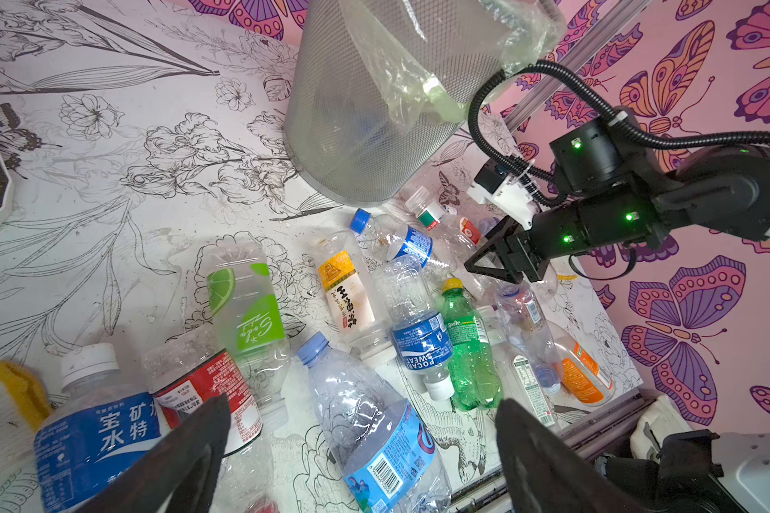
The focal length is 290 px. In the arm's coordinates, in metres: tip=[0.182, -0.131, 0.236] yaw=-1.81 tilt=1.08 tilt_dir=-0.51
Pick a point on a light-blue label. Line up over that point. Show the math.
Light-blue label: pixel (382, 482)
Going straight down, the gripper lands at: (263, 430)
Error right in the picture ≈ 0.113 m
Error up in the picture ≈ -0.038 m
Picture right, in the arm's axes = (cos(yaw), sin(yaw)) = (cos(-1.81), sin(-1.81)) = (-0.237, -0.972)
Picture up, in the arm's axes = (-sin(yaw), cos(yaw)) = (0.972, -0.237)
Move = error right · picture right + error up · picture up = 0.113 · (-0.237, -0.972) + (-0.038) · (0.972, -0.237) = (-0.064, -0.101) m
Goal = tip + move = (0.182, -0.131) + (-0.064, -0.101) = (0.118, -0.232) m
Distance to move = √((-0.064)² + (-0.101)²) = 0.120 m
Lined up already (within 0.02 m)? 0.120 ≥ 0.02, so no
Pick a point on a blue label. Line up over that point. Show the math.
Blue label: pixel (88, 446)
Going straight down, the gripper lands at: (263, 430)
Error right in the picture ≈ -0.108 m
Error up in the picture ≈ -0.010 m
Picture right, in the arm's axes = (cos(yaw), sin(yaw)) = (cos(-1.81), sin(-1.81)) = (-0.237, -0.972)
Picture up, in the arm's axes = (-sin(yaw), cos(yaw)) = (0.972, -0.237)
Move = error right · picture right + error up · picture up = -0.108 · (-0.237, -0.972) + (-0.010) · (0.972, -0.237) = (0.016, 0.107) m
Goal = tip + move = (0.182, -0.131) + (0.016, 0.107) = (0.198, -0.024) m
Distance to move = √(0.016² + 0.107²) = 0.108 m
Lined up already (within 0.02 m)? 0.108 ≥ 0.02, so no
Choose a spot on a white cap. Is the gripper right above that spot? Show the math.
White cap: pixel (88, 360)
Going straight down, the gripper lands at: (263, 430)
Error right in the picture ≈ -0.131 m
Error up in the picture ≈ 0.039 m
Picture right, in the arm's axes = (cos(yaw), sin(yaw)) = (cos(-1.81), sin(-1.81)) = (-0.237, -0.972)
Picture up, in the arm's axes = (-sin(yaw), cos(yaw)) = (0.972, -0.237)
Move = error right · picture right + error up · picture up = -0.131 · (-0.237, -0.972) + 0.039 · (0.972, -0.237) = (0.069, 0.118) m
Goal = tip + move = (0.182, -0.131) + (0.069, 0.118) = (0.251, -0.013) m
Distance to move = √(0.069² + 0.118²) = 0.137 m
Lined up (within 0.02 m)? 0.137 ≥ 0.02, so no
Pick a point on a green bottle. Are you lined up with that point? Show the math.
Green bottle: pixel (476, 380)
Going straight down, the gripper lands at: (263, 430)
Error right in the picture ≈ 0.236 m
Error up in the picture ≈ 0.049 m
Picture right, in the arm's axes = (cos(yaw), sin(yaw)) = (cos(-1.81), sin(-1.81)) = (-0.237, -0.972)
Picture up, in the arm's axes = (-sin(yaw), cos(yaw)) = (0.972, -0.237)
Move = error right · picture right + error up · picture up = 0.236 · (-0.237, -0.972) + 0.049 · (0.972, -0.237) = (-0.008, -0.241) m
Goal = tip + move = (0.182, -0.131) + (-0.008, -0.241) = (0.174, -0.372) m
Distance to move = √((-0.008)² + (-0.241)²) = 0.241 m
Lined up (within 0.02 m)? 0.241 ≥ 0.02, so no
